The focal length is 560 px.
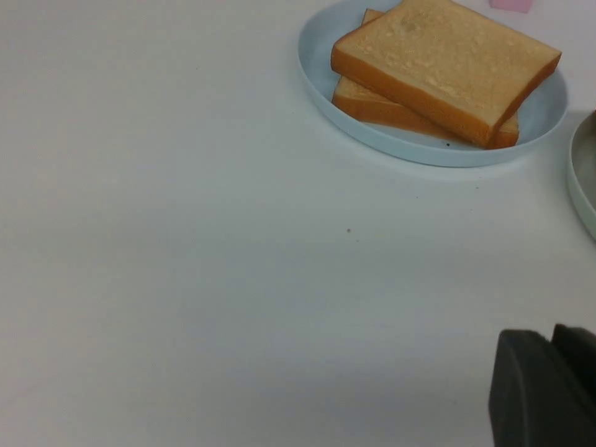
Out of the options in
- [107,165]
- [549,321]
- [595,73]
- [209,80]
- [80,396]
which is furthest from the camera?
[595,73]

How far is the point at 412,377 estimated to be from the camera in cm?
24.3

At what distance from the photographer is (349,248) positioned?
0.291 meters

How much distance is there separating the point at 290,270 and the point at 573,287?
0.147m

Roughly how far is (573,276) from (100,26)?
356mm

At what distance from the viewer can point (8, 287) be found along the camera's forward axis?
25.8cm

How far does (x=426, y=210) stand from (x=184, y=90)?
0.576 ft

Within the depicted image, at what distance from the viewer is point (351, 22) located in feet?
1.400

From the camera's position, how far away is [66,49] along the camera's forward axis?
390 mm

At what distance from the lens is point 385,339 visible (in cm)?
25.5

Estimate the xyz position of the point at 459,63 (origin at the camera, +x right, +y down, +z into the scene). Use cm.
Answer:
(10.3, -10.2, 35.5)

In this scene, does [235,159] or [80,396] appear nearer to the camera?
[80,396]

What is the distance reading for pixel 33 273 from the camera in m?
0.264

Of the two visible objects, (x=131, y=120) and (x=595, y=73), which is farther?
(x=595, y=73)

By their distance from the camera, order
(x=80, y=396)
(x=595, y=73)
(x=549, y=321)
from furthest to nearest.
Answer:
(x=595, y=73), (x=549, y=321), (x=80, y=396)

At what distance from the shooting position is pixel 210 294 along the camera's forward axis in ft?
0.866

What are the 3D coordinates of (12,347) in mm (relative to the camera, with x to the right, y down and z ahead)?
(-118, 51, 239)

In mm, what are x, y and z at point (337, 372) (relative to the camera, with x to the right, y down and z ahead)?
(17, 65, 242)

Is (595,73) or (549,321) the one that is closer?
(549,321)

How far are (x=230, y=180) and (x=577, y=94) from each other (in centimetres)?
27.8

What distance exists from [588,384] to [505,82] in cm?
29.1

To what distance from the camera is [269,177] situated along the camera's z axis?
32.3 centimetres

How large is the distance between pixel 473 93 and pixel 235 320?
0.200 m
